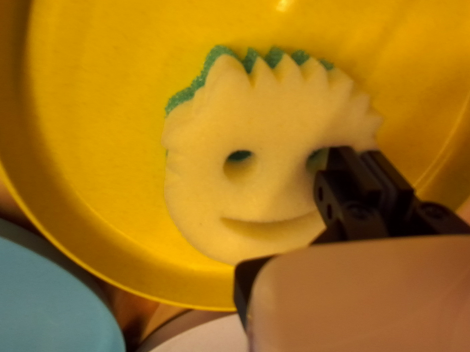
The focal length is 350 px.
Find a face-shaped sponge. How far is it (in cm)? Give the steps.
Position in the image: (252, 121)
Edges: (193, 246), (314, 59)
Span in the image = sqrt((314 - 193)**2 + (246 - 59)**2) = 223 px
Real span ~ 9.7 cm
Distance = focal length * real span / span in the image = 350 * 9.7 / 223 = 15.2 cm
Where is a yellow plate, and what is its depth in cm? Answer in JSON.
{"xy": [82, 63], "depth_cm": 14.9}
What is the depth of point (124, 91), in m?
0.159
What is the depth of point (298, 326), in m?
0.064
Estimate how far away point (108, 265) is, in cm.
19.2
